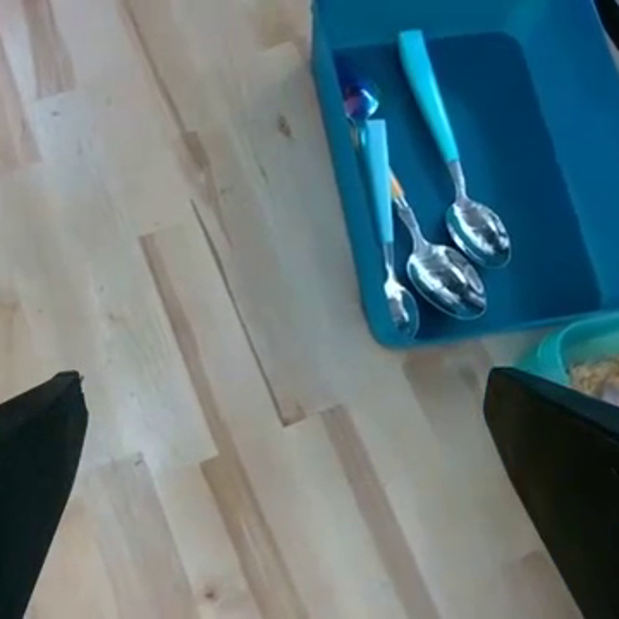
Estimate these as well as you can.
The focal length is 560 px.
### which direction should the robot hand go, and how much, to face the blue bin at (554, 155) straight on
Right 8.4 in / up 0.6 in.

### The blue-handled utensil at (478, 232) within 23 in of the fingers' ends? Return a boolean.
True

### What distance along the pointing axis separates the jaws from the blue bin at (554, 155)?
13.0 in.

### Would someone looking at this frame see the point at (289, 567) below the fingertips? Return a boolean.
True.

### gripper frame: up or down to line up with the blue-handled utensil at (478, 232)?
Down.

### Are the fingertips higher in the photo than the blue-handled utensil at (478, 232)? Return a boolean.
False.

